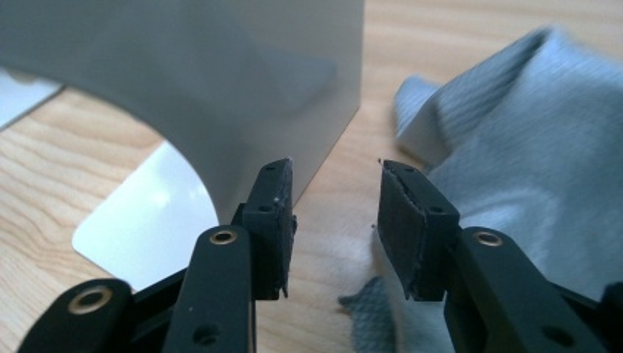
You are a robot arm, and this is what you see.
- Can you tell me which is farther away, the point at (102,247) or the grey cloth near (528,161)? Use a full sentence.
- For the point at (102,247) versus the grey cloth near (528,161), the deeper object is the point at (102,247).
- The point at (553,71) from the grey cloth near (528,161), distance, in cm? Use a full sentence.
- Measured point to point, the point at (553,71) and the grey cloth near (528,161) are 2.9 centimeters apart.
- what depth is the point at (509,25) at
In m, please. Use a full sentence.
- Looking through the camera, the point at (509,25) is about 0.220 meters away.
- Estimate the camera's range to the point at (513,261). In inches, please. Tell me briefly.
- The depth of the point at (513,261) is 2.4 inches.
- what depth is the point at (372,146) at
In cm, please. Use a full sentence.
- The estimated depth of the point at (372,146) from the camera is 16.4 centimeters.
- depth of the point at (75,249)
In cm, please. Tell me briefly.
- The point at (75,249) is at a depth of 14.3 centimeters.
